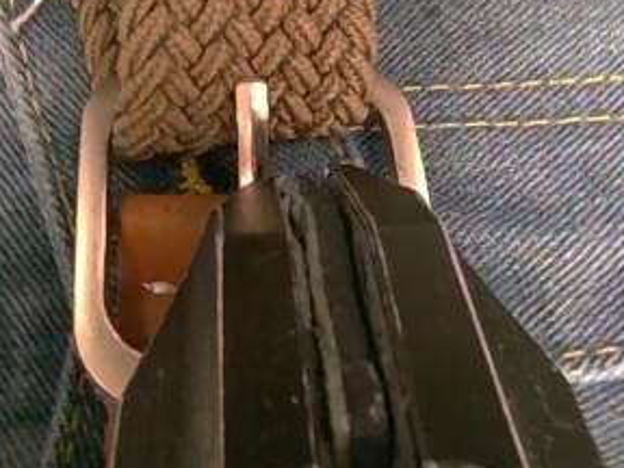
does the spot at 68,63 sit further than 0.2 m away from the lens No
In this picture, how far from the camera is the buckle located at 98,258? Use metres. 0.097 m
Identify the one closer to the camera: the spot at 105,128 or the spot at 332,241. The spot at 332,241
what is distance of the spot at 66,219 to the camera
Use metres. 0.105 m
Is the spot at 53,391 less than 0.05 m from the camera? No
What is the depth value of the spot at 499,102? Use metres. 0.116 m
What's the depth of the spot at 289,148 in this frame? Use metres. 0.105 m
